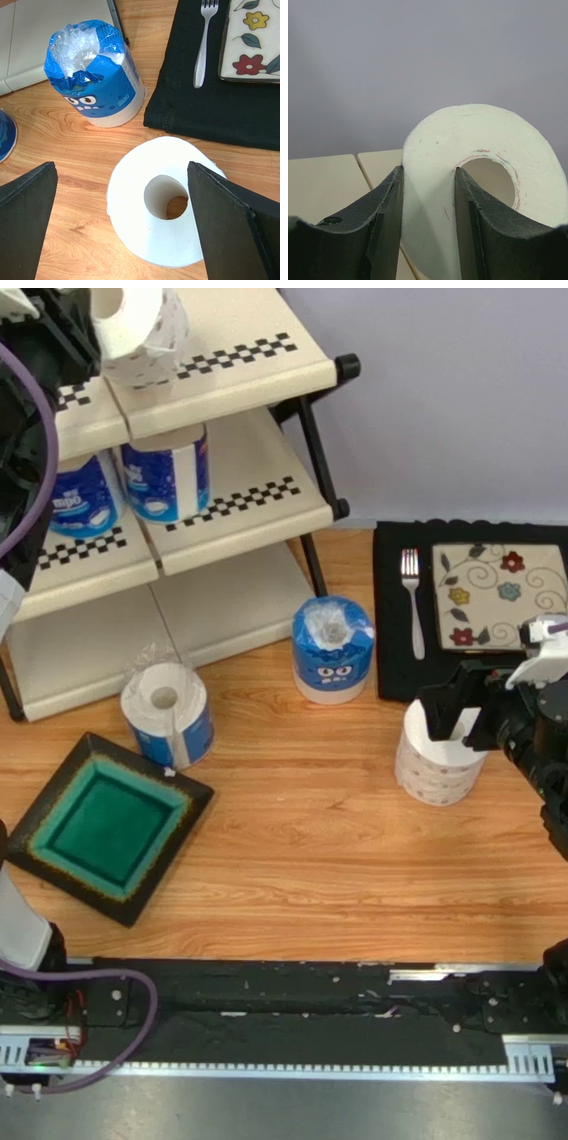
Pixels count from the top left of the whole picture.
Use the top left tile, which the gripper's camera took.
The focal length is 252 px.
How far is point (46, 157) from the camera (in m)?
0.42
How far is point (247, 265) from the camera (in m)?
0.07
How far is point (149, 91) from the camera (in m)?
0.39
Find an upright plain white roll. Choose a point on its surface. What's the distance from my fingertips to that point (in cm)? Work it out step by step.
Where the fingertips would meet: pixel (121, 168), depth: about 14.9 cm
Upright plain white roll: pixel (133, 204), depth: about 22.2 cm
Ahead = object depth - fingertip depth = 22.2 - 14.9 = 7.3 cm
Right of the fingertips: about 1.1 cm
Down from the fingertips: about 4.1 cm
Distance = sqrt(ahead^2 + right^2 + down^2) = sqrt(7.3^2 + 1.1^2 + 4.1^2) = 8.4 cm
